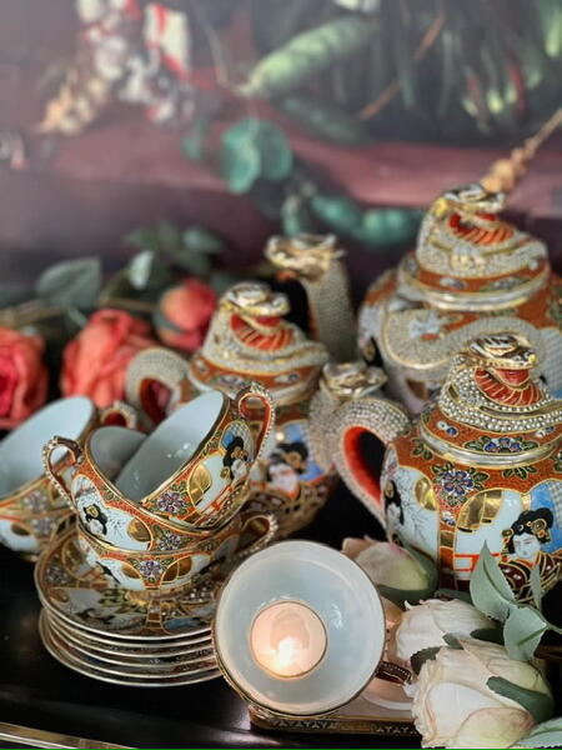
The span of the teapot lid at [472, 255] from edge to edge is 10.6 centimetres.
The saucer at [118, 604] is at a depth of 122.9 centimetres.
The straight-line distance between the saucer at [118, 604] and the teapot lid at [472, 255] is 36.4 centimetres.
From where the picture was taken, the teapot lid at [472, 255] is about 130.6 centimetres away.
